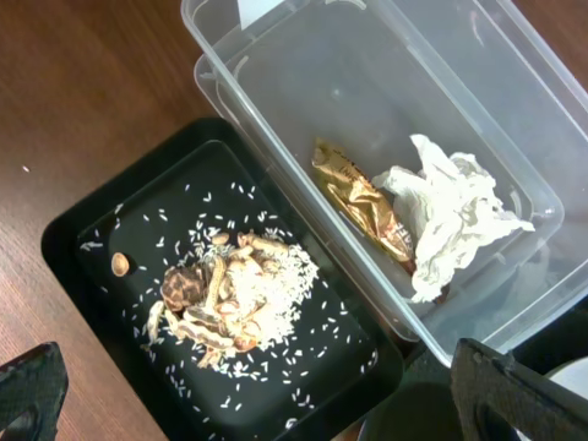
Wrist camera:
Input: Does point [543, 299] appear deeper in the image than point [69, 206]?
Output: no
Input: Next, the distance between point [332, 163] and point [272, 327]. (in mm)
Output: 151 millimeters
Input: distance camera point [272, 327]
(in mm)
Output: 349 millimeters
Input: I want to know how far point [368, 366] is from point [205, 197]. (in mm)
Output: 208 millimeters
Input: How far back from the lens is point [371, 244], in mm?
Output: 349 millimeters
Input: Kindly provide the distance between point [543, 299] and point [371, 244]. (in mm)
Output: 127 millimeters
